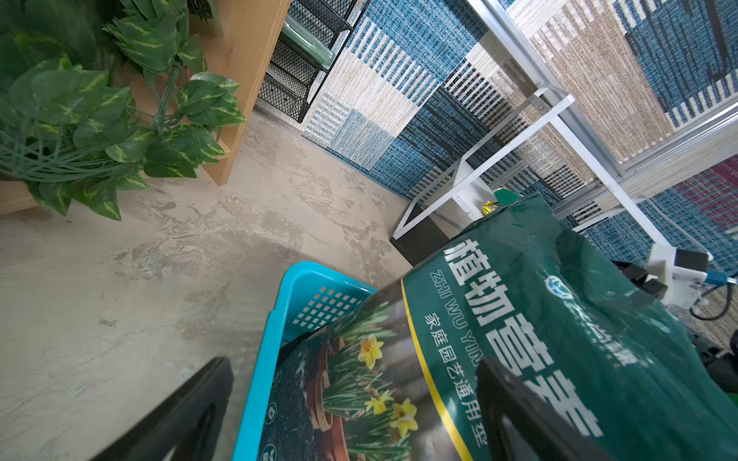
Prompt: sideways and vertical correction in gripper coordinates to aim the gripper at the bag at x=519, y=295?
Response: 12.0 centimetres to the right / 4.2 centimetres down

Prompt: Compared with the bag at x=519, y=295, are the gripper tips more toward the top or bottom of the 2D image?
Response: bottom

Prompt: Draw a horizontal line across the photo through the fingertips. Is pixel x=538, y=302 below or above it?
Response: above

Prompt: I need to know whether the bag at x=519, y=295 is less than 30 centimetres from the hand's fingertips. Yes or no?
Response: yes

